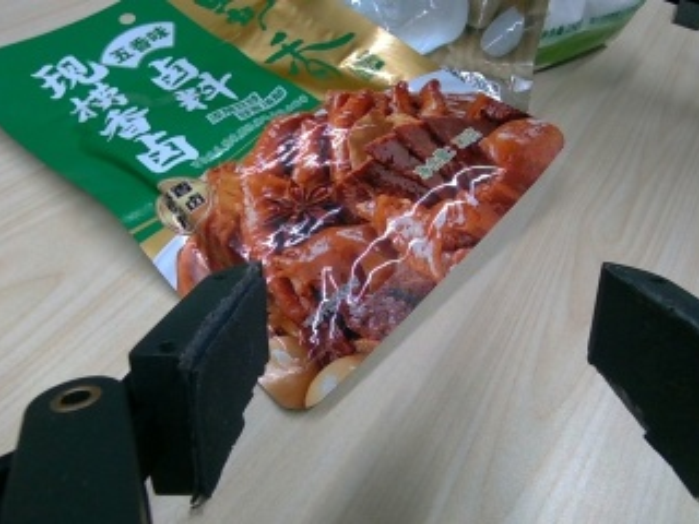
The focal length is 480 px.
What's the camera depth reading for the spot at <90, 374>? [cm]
15.9 cm
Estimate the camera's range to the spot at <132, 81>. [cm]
22.9 cm
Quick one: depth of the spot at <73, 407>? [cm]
6.5 cm
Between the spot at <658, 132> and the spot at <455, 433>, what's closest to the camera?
The spot at <455, 433>
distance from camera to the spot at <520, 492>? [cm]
13.9 cm
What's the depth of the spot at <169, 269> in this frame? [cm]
17.9 cm
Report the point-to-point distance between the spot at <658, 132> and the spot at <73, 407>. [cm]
30.1 cm
